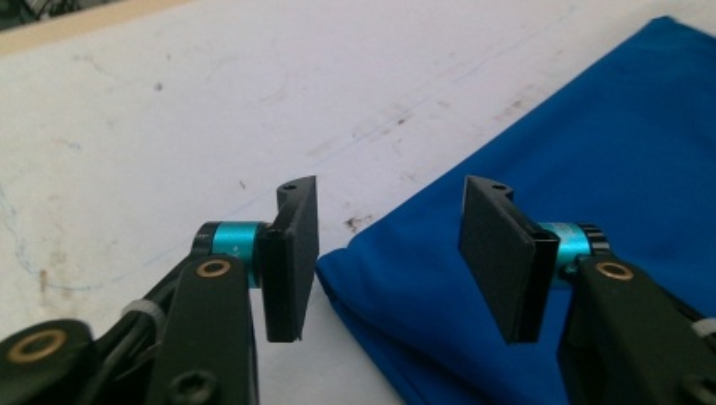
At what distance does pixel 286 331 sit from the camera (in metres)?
0.08

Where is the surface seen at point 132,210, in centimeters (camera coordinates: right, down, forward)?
(-10.6, 0.4, 17.1)

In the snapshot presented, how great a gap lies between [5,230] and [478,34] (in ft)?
1.01

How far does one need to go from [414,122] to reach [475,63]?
79 millimetres

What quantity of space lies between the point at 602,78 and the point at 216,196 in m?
0.25

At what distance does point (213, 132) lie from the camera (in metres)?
0.20

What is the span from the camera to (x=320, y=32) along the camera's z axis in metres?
0.27

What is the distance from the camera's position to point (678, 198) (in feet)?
0.59

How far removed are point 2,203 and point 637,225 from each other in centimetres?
29.8

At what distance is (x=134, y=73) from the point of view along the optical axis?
0.773 feet

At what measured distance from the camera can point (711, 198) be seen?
182mm

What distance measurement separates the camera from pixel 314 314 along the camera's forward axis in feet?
0.47

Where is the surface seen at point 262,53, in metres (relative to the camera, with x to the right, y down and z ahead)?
(-0.066, -0.103, 0.252)

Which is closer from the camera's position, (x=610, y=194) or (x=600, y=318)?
(x=600, y=318)

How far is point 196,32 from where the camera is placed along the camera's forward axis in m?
0.27

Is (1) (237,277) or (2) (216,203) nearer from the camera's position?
(1) (237,277)
